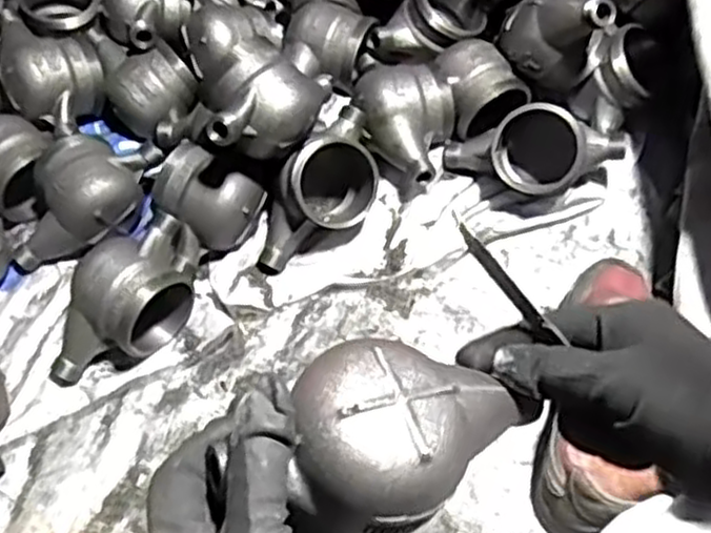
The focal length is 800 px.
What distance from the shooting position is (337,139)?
0.71 meters

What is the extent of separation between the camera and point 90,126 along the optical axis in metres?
0.82

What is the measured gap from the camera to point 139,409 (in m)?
0.67

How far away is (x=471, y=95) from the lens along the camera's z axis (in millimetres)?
749

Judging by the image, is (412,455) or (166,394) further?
(166,394)

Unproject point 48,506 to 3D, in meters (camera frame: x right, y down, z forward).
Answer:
(-0.244, 0.191, 0.630)

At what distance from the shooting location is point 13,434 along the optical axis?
662 mm

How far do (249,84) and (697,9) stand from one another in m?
0.38

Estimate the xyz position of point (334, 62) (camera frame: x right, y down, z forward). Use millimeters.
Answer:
(-20, -202, 792)

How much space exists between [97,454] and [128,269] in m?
0.15

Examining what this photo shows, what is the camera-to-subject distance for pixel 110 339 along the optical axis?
671mm

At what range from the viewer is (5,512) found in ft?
2.07

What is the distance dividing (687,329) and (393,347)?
13.0cm

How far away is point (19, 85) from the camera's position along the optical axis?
75.0 cm

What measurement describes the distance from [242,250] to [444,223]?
0.616 feet

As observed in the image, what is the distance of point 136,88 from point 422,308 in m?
0.35

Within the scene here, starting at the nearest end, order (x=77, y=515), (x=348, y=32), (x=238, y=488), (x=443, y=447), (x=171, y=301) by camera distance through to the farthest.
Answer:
(x=238, y=488), (x=443, y=447), (x=77, y=515), (x=171, y=301), (x=348, y=32)

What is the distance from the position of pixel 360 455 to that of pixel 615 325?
0.13m

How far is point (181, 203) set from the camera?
69.8cm

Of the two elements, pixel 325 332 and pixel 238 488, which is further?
pixel 325 332

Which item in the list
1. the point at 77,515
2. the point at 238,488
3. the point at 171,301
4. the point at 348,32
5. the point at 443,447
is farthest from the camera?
the point at 348,32

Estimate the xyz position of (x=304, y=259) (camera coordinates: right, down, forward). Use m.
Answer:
(-0.047, -0.007, 0.731)

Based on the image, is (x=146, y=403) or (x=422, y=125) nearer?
(x=146, y=403)
